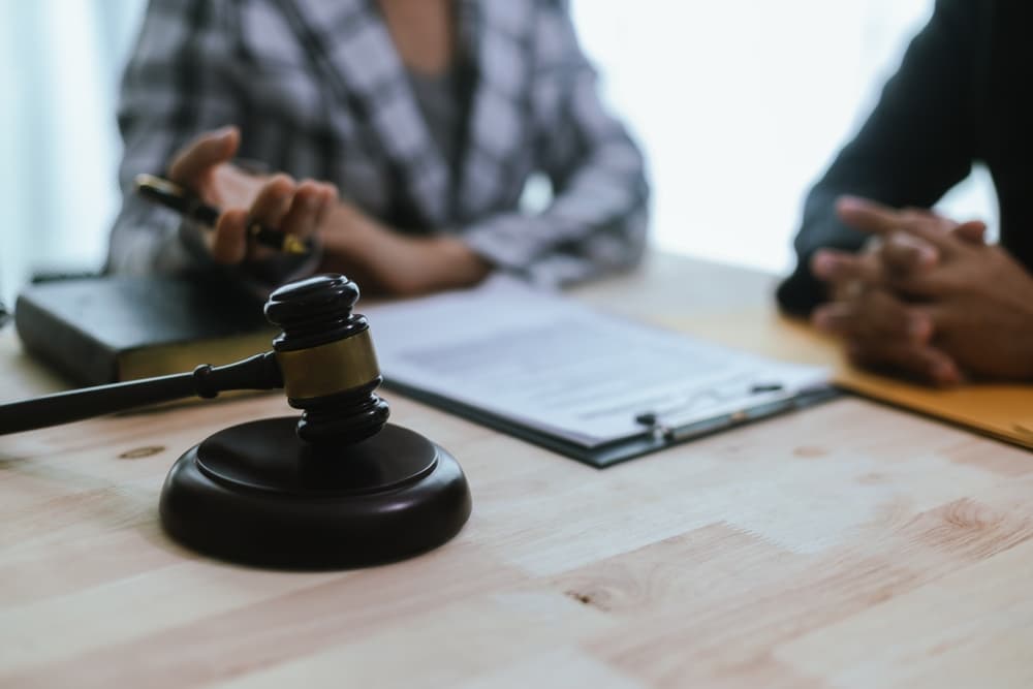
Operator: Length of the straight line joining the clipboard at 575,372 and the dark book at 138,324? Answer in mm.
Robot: approximately 234 mm
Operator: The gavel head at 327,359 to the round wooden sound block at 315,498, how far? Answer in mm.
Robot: approximately 57 mm
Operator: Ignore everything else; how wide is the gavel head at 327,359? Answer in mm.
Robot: approximately 38 mm
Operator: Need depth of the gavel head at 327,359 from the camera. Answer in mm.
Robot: approximately 652 mm
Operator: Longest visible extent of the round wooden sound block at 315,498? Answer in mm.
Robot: approximately 124 mm
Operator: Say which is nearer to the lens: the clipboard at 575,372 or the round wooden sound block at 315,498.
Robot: the round wooden sound block
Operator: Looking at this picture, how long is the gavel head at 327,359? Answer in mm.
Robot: approximately 69 mm
